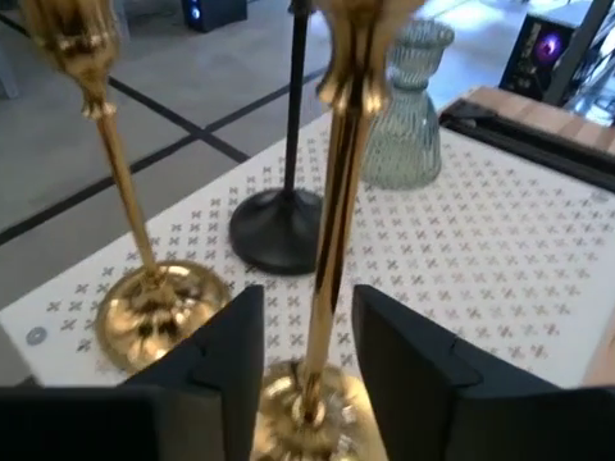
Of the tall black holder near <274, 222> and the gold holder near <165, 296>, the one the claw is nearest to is the gold holder.
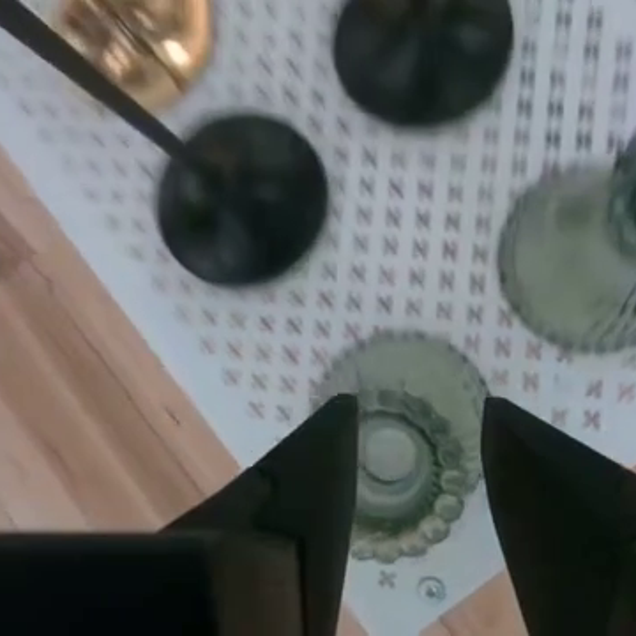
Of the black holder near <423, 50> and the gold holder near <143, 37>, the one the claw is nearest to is the black holder.
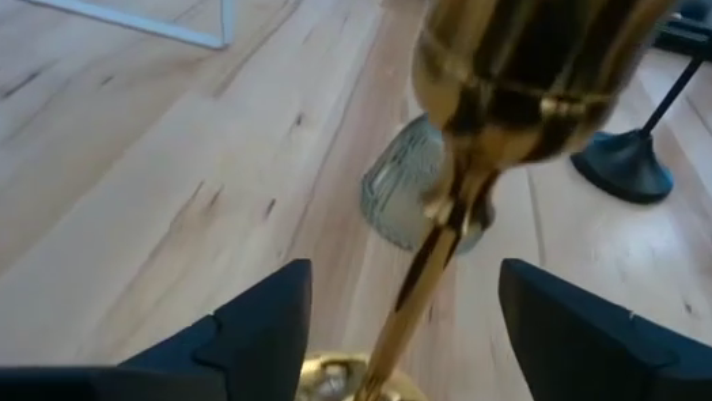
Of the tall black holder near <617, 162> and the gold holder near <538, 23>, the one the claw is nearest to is the gold holder.
